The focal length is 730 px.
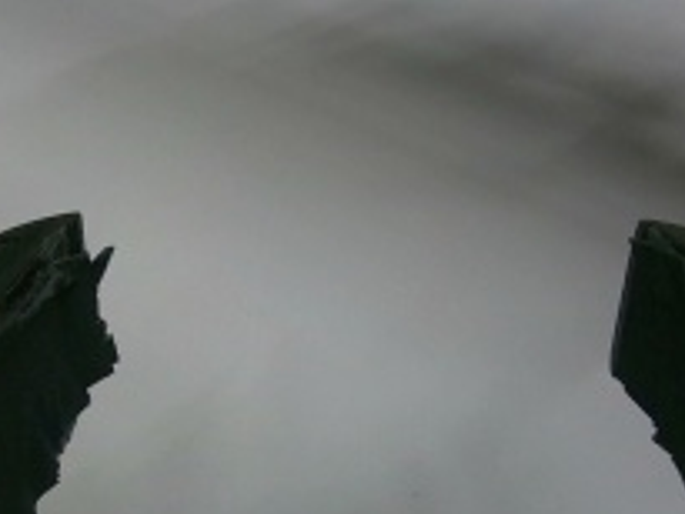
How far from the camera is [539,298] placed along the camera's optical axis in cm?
23.5

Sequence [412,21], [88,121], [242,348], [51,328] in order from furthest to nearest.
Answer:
[412,21] > [88,121] > [242,348] > [51,328]

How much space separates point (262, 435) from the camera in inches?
7.76

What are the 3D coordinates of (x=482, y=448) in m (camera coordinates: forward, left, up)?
(0.196, -0.037, -0.051)

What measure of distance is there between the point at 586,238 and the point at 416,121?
88 millimetres

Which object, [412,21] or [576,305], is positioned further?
[412,21]

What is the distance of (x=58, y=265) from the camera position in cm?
8.7

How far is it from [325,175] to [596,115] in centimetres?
12.0

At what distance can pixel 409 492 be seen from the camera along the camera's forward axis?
18.7cm

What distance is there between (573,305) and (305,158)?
0.378 feet

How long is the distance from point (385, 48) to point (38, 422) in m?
0.300

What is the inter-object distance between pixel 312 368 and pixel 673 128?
190mm

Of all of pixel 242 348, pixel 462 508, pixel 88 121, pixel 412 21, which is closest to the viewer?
pixel 462 508

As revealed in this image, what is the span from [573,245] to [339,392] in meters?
0.101

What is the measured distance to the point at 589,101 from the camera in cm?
31.8

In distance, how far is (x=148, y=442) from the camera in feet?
0.637

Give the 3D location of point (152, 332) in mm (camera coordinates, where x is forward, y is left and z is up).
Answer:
(221, 59, -23)

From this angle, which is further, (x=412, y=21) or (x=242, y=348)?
(x=412, y=21)

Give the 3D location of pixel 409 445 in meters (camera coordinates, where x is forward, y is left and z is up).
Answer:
(0.196, -0.017, -0.050)

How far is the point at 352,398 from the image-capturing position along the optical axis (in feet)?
0.676

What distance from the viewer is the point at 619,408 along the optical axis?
20.6 cm

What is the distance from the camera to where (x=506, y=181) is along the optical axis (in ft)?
0.912
